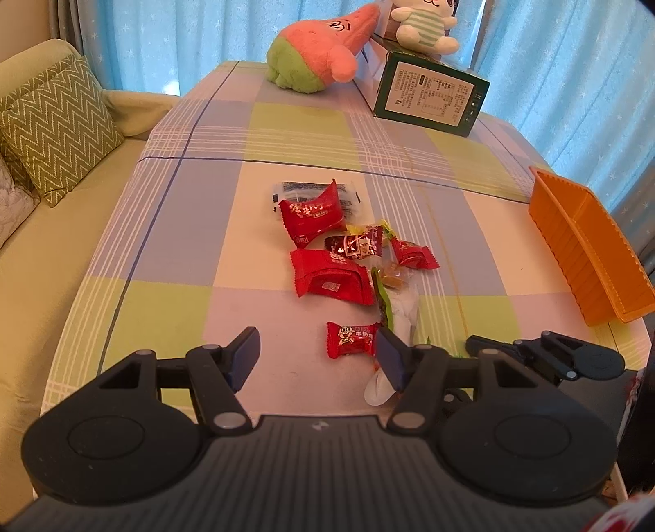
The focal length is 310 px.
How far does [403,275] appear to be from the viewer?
0.870ft

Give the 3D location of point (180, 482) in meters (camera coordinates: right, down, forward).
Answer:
(-0.025, 0.040, 0.039)

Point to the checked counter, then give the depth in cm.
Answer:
[197, 172], 31.7 cm

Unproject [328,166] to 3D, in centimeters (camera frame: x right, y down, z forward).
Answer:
(1.1, -11.2, 36.0)

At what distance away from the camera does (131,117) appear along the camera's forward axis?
2.724 ft

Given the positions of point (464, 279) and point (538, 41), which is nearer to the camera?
point (464, 279)

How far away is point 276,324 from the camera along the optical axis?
0.226m

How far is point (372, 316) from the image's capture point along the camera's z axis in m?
0.244

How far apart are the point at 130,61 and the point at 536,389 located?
4.372 feet

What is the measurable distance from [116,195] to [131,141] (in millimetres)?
289

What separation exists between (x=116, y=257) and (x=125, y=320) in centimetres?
6.6

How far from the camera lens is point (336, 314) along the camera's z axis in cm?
23.9

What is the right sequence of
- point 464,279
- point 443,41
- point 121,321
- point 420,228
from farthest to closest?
point 443,41 → point 420,228 → point 464,279 → point 121,321

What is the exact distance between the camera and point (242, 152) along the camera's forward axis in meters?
0.351

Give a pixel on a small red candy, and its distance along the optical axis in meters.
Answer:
(351, 340), 0.212 meters

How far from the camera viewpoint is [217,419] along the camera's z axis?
2.33 inches

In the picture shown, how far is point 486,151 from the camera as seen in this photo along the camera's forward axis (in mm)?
496

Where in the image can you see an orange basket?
(590,246)

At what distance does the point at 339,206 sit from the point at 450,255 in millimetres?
132

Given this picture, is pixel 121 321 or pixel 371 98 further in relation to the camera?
pixel 371 98
